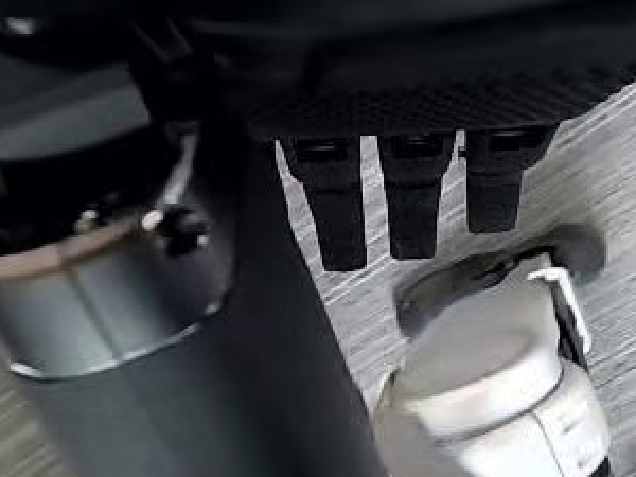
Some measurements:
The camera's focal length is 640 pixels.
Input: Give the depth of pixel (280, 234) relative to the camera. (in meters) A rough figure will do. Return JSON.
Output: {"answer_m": 0.07}
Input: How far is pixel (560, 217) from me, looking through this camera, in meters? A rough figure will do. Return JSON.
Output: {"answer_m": 0.57}
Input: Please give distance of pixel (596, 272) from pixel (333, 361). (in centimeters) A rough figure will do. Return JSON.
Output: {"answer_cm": 55}
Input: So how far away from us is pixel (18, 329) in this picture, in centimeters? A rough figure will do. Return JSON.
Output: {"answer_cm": 6}
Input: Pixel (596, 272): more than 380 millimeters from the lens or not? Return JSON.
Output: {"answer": true}
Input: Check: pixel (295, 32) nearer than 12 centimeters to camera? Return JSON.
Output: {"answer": true}
